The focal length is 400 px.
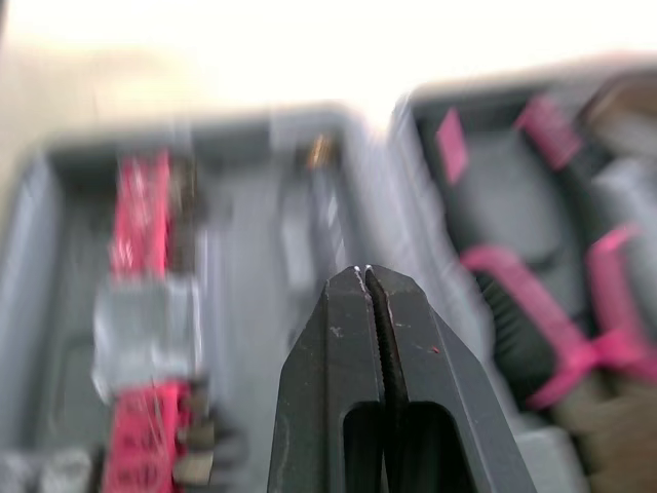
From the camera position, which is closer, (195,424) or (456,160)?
(195,424)

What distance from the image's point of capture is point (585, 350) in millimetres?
101

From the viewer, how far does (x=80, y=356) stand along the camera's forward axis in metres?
0.120

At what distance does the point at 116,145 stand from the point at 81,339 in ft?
0.212

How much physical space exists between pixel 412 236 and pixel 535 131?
0.069 meters

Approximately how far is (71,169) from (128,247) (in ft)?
0.132

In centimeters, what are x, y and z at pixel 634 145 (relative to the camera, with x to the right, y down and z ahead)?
(10.5, -3.5, 13.8)

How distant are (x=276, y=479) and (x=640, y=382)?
94 millimetres

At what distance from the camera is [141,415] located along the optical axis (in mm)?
100

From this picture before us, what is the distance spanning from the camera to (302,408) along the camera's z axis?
5.6 centimetres

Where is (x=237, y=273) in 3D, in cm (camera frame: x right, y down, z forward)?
(-3.0, 0.9, 13.0)

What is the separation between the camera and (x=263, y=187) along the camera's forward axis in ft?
0.476

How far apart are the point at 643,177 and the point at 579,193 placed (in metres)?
0.023

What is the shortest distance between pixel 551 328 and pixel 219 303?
9.5cm

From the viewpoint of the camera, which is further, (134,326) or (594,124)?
(594,124)

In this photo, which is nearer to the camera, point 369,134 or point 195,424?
point 195,424

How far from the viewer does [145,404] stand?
0.102 metres

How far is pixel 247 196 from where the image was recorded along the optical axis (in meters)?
0.144

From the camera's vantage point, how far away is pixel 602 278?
0.111m

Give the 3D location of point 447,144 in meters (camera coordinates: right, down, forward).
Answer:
(0.041, -0.036, 0.142)

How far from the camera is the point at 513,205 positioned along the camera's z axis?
0.443 feet
